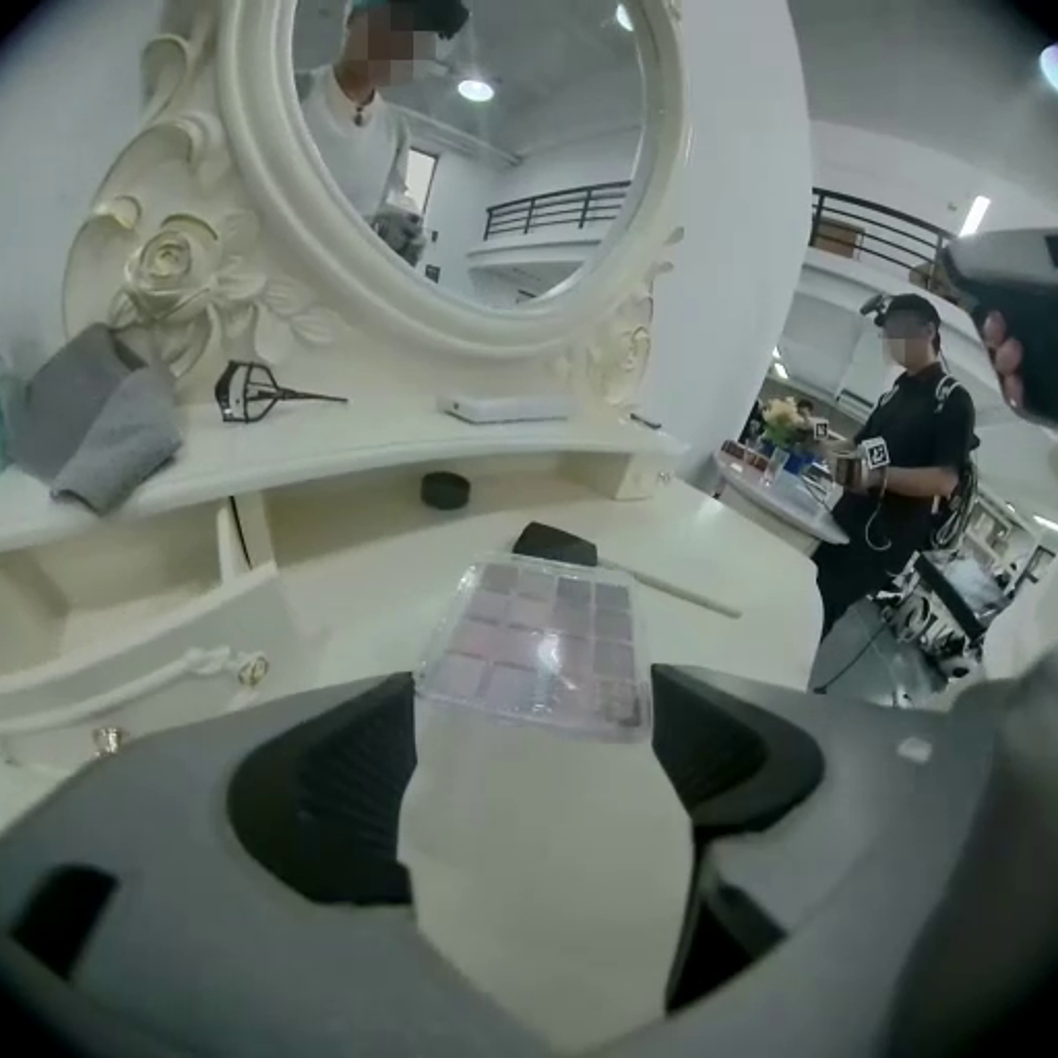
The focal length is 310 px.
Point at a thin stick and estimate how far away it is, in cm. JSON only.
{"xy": [685, 594], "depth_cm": 27.6}
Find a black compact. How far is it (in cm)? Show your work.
Location: (552, 542)
Opposite edges: (519, 536), (596, 550)
Apparent span = √((596 − 519)² + (550 − 536)²) = 78 px
Physical span ≈ 6.8 cm
Distance from the camera = focal length × physical span ÷ apparent span = 310 × 6.8 ÷ 78 = 27.0 cm
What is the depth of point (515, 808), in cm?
11.0
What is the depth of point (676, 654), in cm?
21.1
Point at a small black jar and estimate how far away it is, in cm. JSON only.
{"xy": [445, 490], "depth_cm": 29.5}
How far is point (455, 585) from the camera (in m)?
0.220
